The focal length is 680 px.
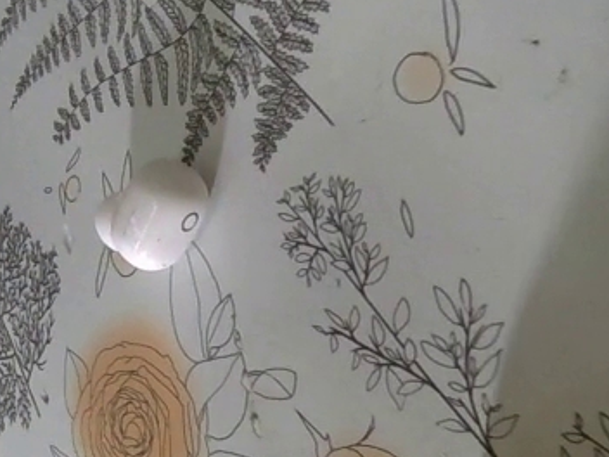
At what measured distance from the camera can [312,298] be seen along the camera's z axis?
115 millimetres

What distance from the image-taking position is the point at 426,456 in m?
0.10

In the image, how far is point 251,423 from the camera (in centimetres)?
12.1

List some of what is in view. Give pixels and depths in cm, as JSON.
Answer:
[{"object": "floral tablecloth", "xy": [564, 113], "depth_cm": 9.3}]

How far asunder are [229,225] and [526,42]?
0.06m

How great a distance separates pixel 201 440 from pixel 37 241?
6.9cm

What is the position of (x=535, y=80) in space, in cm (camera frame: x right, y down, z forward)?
(3.1, -2.0, 9.6)

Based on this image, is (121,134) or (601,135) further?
(121,134)

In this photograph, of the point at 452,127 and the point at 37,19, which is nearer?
the point at 452,127

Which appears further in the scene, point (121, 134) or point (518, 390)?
point (121, 134)

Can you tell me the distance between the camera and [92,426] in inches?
5.78

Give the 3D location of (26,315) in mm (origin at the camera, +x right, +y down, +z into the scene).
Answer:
(-70, 22, 164)

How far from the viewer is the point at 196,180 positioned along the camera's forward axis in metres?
0.12

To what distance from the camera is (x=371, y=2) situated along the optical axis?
112mm

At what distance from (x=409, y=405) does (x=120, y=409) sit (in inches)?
2.70

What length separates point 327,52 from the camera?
116 millimetres

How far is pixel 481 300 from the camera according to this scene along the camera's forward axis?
0.322 feet

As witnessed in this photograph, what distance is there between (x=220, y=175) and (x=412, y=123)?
0.131ft
